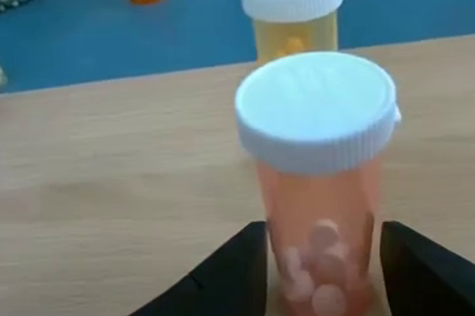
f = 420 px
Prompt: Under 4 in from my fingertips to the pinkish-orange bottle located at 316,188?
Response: Yes.

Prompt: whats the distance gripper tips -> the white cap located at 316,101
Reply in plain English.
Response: The white cap located at 316,101 sits 54 mm from the gripper's fingertips.

